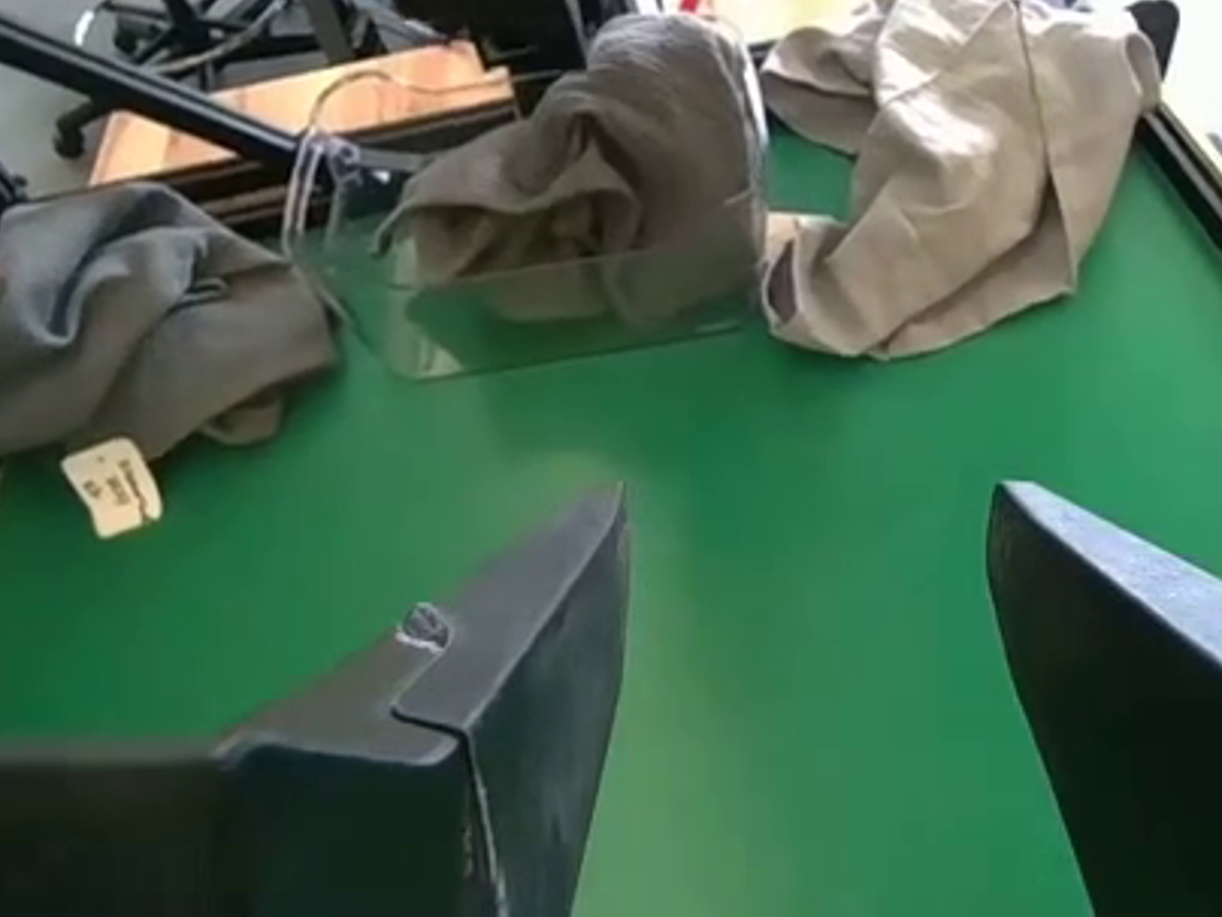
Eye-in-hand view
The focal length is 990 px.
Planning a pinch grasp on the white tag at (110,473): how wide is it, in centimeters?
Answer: Probably around 3.9 cm.
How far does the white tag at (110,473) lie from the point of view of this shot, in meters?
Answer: About 0.537 m from the camera.
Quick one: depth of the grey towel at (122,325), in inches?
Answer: It's about 20.9 in away.
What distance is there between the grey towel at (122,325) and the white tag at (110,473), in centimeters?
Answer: approx 8.2 cm
